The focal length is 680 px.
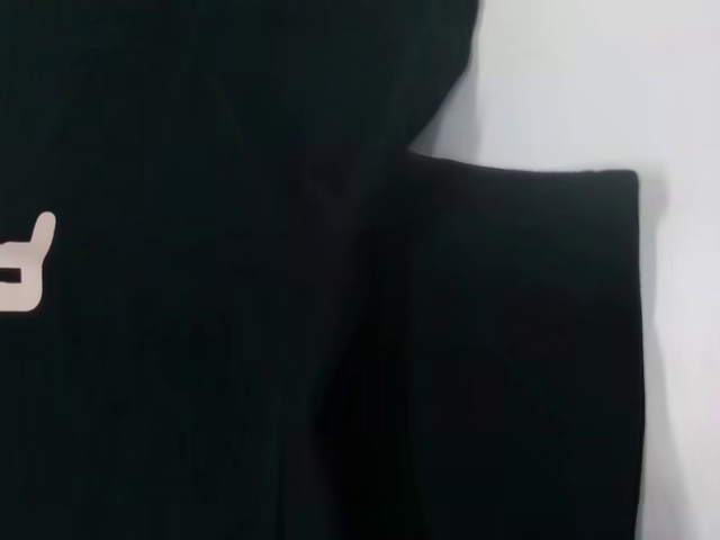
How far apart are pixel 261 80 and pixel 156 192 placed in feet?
0.217

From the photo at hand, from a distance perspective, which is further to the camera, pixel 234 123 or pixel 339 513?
pixel 234 123

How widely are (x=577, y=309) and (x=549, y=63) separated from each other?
0.089 metres

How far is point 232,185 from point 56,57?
141mm

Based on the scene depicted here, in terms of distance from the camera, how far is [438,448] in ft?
0.723

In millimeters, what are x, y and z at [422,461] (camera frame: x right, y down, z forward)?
(18, 62, 221)

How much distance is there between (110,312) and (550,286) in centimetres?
18.2

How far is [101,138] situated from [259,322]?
0.427ft

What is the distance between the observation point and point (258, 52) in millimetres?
294

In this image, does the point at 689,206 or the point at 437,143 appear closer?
the point at 689,206

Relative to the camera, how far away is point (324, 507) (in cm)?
22.7

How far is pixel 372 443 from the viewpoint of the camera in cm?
22.9

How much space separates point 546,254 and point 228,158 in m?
0.138

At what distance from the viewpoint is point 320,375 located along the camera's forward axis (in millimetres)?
240

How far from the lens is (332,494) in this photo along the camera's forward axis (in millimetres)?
228

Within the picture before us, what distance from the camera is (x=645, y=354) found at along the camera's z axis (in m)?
0.205

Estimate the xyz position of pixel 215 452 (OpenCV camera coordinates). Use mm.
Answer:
(-56, 67, 252)

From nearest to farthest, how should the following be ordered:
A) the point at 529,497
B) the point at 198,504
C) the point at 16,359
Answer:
the point at 529,497 → the point at 198,504 → the point at 16,359

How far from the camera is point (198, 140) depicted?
29.4cm

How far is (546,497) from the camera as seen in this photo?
0.205 metres

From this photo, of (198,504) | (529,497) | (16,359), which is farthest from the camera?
(16,359)

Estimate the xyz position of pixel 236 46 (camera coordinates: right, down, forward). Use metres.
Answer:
(-0.057, -0.098, 0.299)
